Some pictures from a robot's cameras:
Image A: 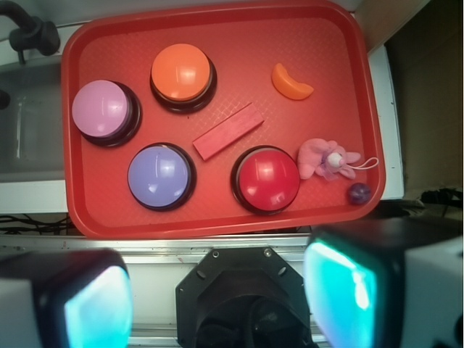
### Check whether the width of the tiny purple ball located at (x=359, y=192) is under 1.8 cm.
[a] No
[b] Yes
a

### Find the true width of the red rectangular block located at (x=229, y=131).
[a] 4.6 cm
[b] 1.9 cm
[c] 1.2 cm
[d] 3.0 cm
d

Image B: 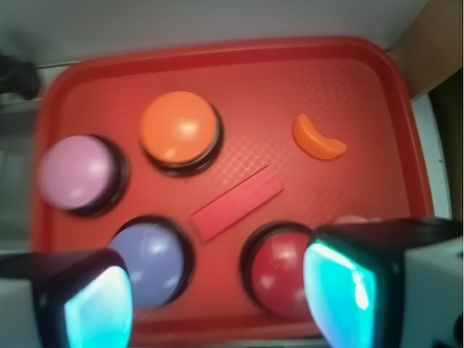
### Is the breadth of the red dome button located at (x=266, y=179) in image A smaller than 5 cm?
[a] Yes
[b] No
b

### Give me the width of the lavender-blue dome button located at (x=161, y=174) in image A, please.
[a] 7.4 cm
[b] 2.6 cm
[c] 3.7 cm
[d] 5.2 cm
a

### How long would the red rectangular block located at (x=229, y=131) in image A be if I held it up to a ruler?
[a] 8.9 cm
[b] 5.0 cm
a

